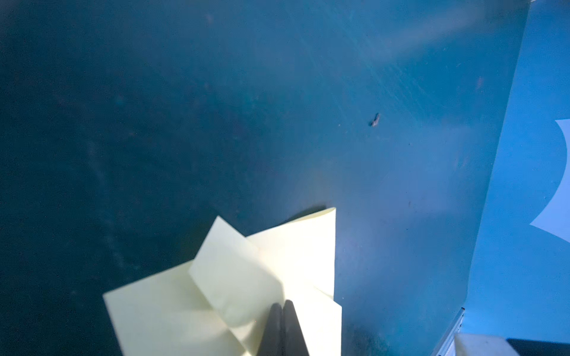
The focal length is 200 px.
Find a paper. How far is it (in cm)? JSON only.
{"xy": [165, 318], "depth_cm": 6.7}
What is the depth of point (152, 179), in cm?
6.2
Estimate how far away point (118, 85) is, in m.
0.055
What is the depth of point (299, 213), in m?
0.100
